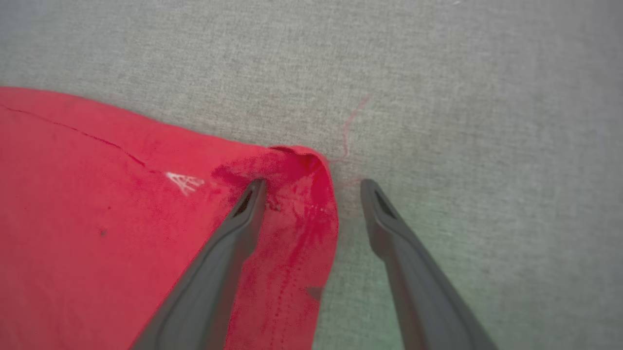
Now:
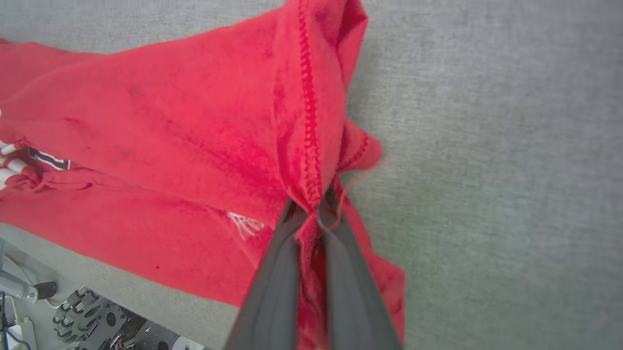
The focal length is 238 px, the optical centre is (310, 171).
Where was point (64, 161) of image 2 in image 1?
out of view
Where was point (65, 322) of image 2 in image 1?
out of view
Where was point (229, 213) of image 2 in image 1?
moved
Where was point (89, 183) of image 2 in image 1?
out of view
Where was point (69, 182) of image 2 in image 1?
out of view
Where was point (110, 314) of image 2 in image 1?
out of view
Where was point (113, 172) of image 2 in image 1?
out of view
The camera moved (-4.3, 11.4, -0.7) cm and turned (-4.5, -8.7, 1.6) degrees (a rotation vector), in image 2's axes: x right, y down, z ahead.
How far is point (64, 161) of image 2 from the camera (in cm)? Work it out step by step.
Same point in image 1: out of view, so can't triangulate
Depth by eye: about 17.1 cm
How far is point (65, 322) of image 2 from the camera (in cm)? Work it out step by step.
Same point in image 1: out of view, so can't triangulate
Depth by eye: about 42.1 cm
